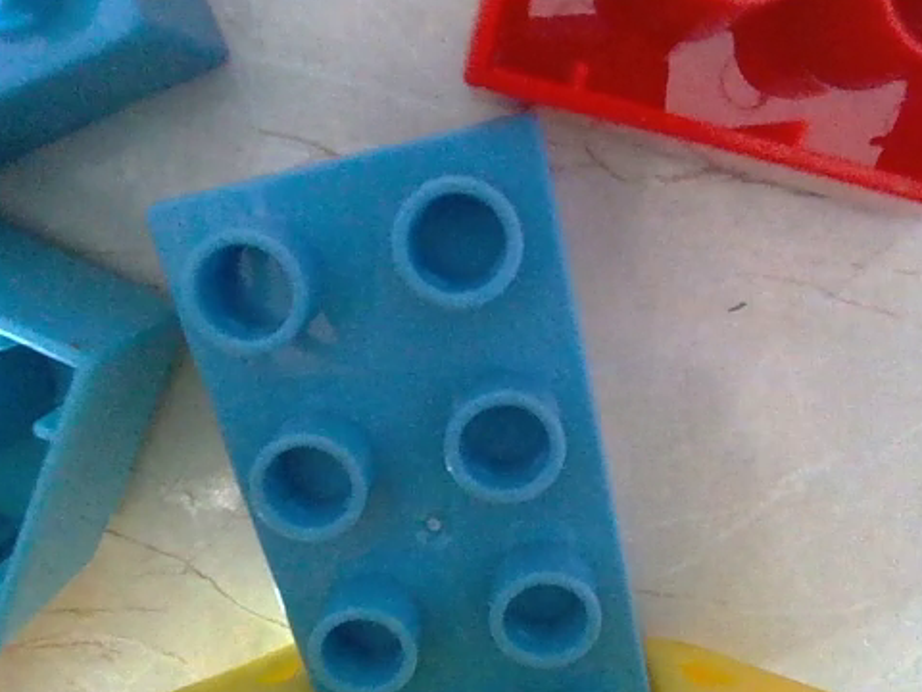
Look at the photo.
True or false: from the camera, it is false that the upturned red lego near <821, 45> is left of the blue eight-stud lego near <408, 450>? true
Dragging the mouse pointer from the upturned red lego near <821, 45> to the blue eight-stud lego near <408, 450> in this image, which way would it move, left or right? left
